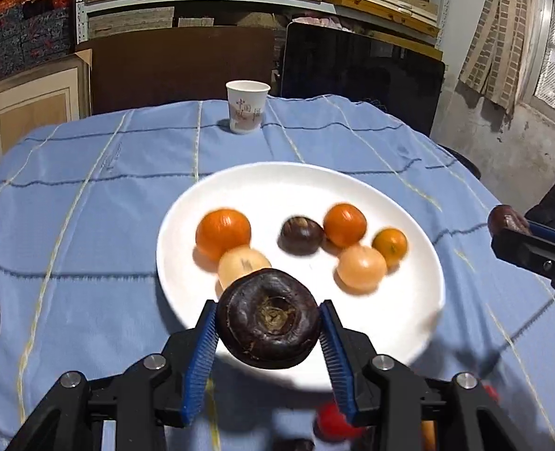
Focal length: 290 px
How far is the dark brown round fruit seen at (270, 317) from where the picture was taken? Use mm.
107
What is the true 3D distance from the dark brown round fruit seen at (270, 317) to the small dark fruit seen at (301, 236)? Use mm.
157
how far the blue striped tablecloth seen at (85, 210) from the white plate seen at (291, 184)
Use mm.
248
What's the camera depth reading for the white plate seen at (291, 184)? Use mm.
335
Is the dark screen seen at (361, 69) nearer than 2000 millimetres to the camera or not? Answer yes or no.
Yes.
